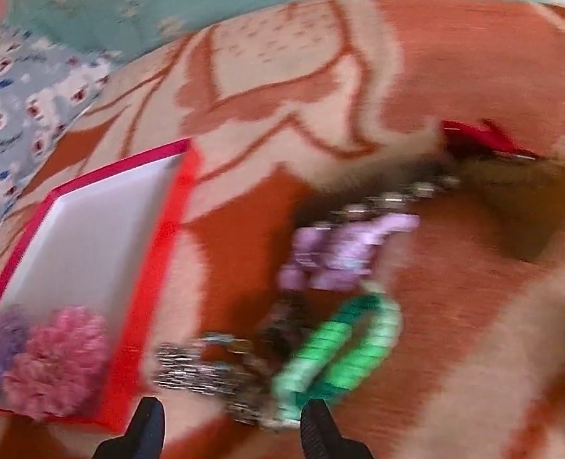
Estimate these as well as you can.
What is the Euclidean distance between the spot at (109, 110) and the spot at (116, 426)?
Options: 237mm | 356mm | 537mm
537mm

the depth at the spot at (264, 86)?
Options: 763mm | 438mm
438mm

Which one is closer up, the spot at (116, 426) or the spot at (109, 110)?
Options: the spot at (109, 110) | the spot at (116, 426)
the spot at (116, 426)

